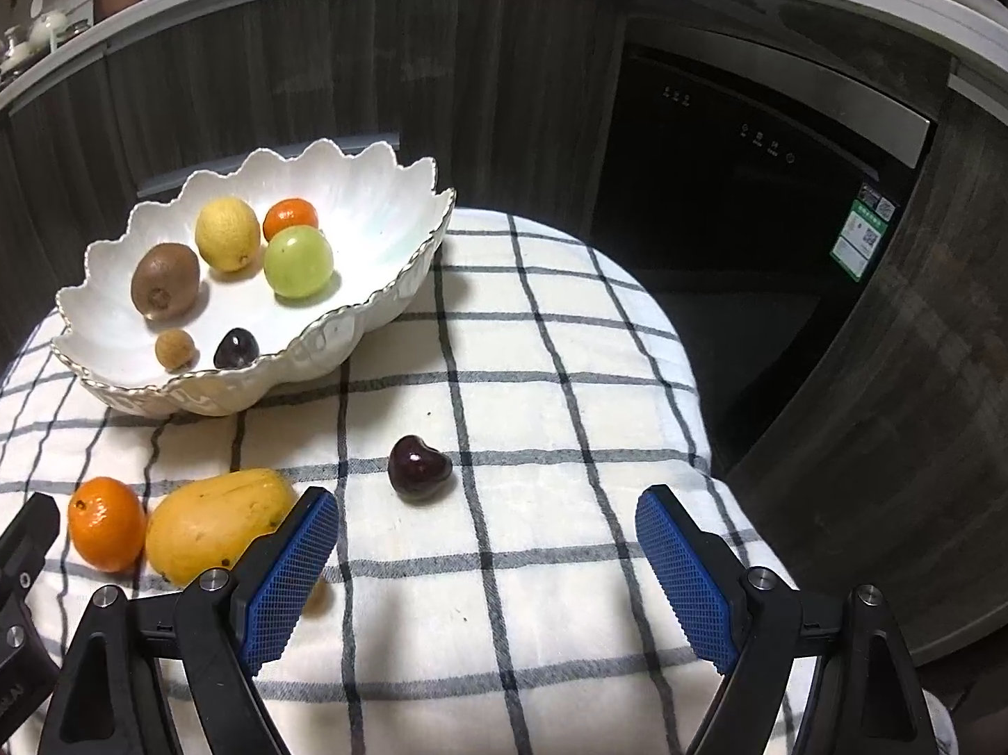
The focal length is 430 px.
Input: Check this for me: is the cherry seen at <418, 468> wider than 5cm?
a) Yes b) No
Output: b) No
Input: Express, in the camera's frame, the shift needed to bring the cherry seen at <418, 468> to the location of the white scalloped bowl seen at <381, 221>: left/right, up/down, forward/back.
a) 5cm left; 16cm up; 13cm forward b) 5cm right; 16cm up; 13cm forward c) 5cm right; 16cm down; 13cm forward d) 5cm left; 16cm down; 13cm forward
Output: a) 5cm left; 16cm up; 13cm forward
Input: Which vertical direction in the image is the mango seen at <220, 522> from the white scalloped bowl seen at <381, 221>? Choose up or down.
a) up b) down
Output: b) down
Input: Which lateral direction should the mango seen at <220, 522> be displaced in so that it is horizontally centred in the frame, the camera remaining stationary?
a) left b) right
Output: b) right
Input: When the mango seen at <220, 522> is moved to the dishwasher seen at <757, 171>, is the motion up or down in the image?
a) down b) up
Output: b) up
